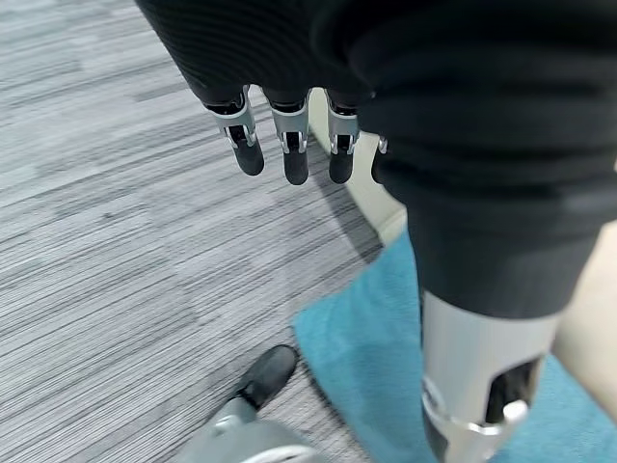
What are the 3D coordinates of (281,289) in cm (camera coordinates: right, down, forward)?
(-7.0, 8.4, 61.7)

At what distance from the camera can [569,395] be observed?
11.80 inches

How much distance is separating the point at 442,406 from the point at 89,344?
66.0 cm

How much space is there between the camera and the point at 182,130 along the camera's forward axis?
0.731 meters

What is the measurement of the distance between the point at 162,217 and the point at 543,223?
69.9 centimetres

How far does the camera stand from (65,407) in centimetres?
51.6

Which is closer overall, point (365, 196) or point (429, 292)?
point (429, 292)

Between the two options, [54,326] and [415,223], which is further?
[54,326]

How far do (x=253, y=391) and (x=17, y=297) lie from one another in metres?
0.477

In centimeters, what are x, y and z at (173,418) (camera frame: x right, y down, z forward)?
(-24.7, 29.4, 52.6)

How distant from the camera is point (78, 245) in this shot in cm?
60.8

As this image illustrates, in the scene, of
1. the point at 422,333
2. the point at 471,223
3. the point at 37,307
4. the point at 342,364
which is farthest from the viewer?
the point at 37,307

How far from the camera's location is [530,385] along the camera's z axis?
74mm

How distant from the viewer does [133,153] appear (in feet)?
2.276

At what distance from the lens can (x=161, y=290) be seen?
0.595 m

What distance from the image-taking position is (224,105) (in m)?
0.132

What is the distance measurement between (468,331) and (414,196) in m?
0.034

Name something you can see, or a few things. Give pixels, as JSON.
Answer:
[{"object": "teal cushion", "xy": [385, 347]}]
